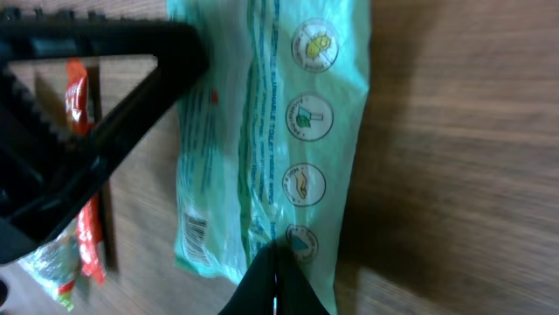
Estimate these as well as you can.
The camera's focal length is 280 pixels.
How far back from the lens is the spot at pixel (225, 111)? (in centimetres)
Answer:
9.3 centimetres
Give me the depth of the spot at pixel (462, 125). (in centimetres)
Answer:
7.8 centimetres
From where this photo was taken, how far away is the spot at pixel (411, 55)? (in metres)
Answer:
0.083 metres
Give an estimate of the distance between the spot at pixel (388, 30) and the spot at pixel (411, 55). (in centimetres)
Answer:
1.1 centimetres
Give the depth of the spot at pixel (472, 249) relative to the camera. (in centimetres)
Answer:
7.9 centimetres
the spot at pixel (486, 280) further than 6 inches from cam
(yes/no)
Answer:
no
